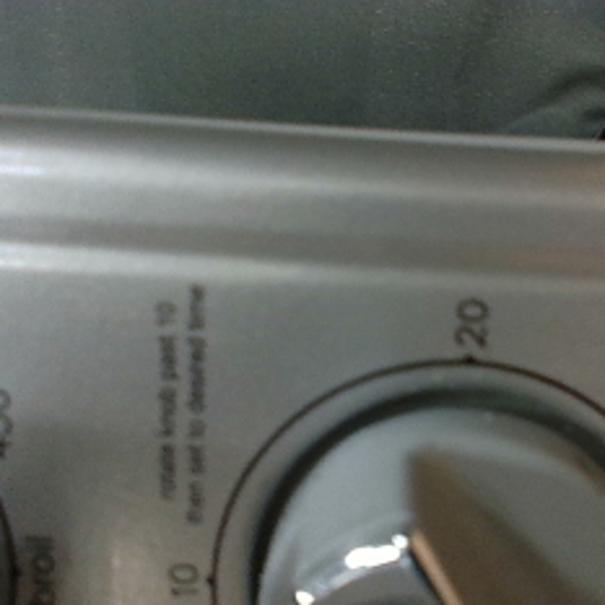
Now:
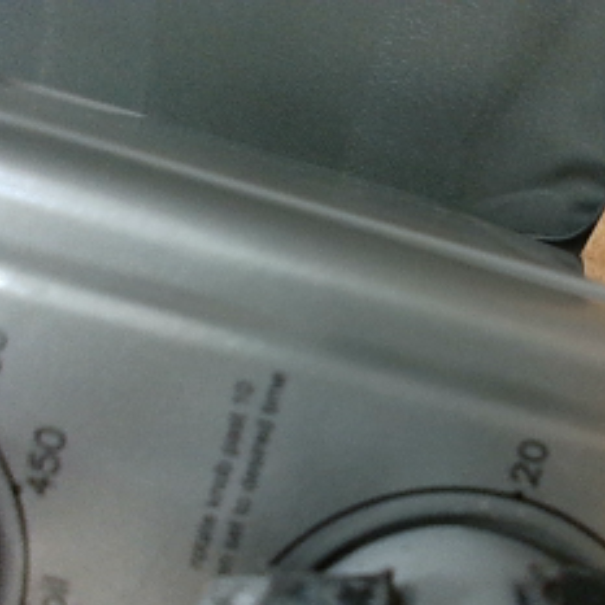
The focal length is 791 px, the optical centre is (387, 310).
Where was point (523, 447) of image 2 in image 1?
[461, 309]
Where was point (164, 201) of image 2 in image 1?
[44, 140]
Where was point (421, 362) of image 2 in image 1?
[336, 244]
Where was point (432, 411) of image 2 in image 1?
[359, 292]
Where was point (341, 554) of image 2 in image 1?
[310, 459]
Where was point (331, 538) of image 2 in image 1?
[292, 442]
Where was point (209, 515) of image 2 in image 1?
[166, 445]
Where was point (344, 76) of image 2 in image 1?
[321, 42]
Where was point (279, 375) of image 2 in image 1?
[196, 288]
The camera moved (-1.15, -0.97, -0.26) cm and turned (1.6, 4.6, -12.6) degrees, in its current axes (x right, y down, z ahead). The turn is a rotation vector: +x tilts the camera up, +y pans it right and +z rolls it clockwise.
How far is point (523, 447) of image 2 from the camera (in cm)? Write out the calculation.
Match in image 1: (461, 309)
Lens distortion: small
With the camera's turn undone = (461, 309) rotated by (-1.6, -4.6, 12.6) degrees = (394, 340)
Disparity in x = 394 − 523 = -129 px
Pixels from centre = 394 − 387 = 7 px
Depth = (focal length × move right − pixels from centre × move ahead) ÷ disparity = (791 × (-1.15) − 7 × (-0.26)) ÷ (-129) = (-909.65 − (-1.82)) ÷ (-129) = -907.83 ÷ (-129) = 7.0 cm
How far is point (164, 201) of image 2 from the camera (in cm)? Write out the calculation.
Match in image 1: (44, 140)
Lens distortion: small
With the camera's turn undone = (44, 140) rotated by (-1.6, -4.6, 12.6) degrees = (14, 77)
Disparity in x = 14 − 164 = -150 px
Pixels from centre = 14 − 387 = -373 px
Depth = (focal length × move right − pixels from centre × move ahead) ÷ disparity = (791 × (-1.15) − (-373) × (-0.26)) ÷ (-150) = (-909.65 − 96.98) ÷ (-150) = -1006.63 ÷ (-150) = 6.7 cm
